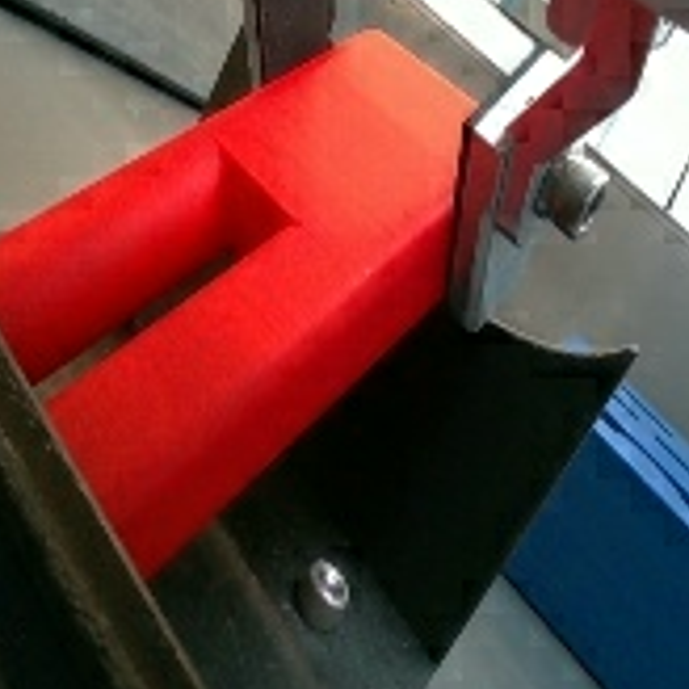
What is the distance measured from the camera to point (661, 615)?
208 millimetres

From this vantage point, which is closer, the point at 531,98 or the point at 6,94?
the point at 531,98

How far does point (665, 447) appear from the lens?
31.0 cm

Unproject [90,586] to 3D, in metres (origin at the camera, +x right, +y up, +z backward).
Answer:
(-0.024, -0.017, -0.062)

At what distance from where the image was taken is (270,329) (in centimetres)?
10.0

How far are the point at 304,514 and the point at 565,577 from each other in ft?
0.356

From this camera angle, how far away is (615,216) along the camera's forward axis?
0.541 meters

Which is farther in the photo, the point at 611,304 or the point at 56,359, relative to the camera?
the point at 611,304

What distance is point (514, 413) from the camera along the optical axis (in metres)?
0.141

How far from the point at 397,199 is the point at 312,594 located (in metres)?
0.060

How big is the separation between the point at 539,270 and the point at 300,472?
441mm

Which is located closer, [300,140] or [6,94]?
[300,140]

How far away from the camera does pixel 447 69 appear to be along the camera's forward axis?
2.005ft

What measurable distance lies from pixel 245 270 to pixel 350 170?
27 mm

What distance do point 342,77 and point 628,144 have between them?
2114mm

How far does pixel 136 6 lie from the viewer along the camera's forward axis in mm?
365

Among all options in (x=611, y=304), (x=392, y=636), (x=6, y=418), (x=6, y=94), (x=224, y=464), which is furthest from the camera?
(x=611, y=304)

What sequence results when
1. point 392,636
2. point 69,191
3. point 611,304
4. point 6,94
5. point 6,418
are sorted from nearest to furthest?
1. point 6,418
2. point 392,636
3. point 69,191
4. point 6,94
5. point 611,304

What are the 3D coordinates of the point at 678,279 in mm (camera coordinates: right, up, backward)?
(268, 39, -519)

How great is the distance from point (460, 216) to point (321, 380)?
0.112ft

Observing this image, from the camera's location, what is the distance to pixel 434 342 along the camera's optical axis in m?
0.149

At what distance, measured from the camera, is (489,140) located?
102mm

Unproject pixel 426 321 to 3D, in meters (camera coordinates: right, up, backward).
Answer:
(0.019, 0.004, -0.150)
